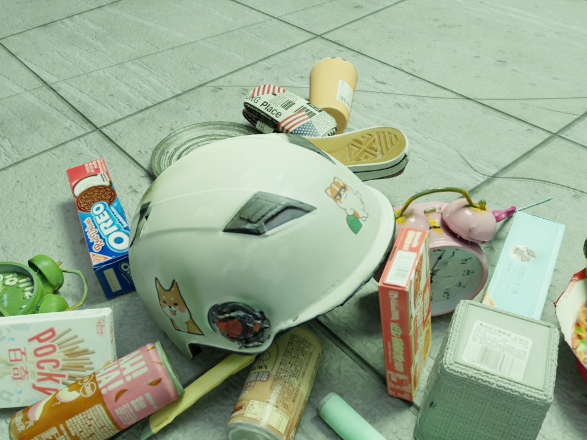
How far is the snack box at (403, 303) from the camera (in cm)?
50.4
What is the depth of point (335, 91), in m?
0.840
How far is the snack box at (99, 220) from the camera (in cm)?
70.8
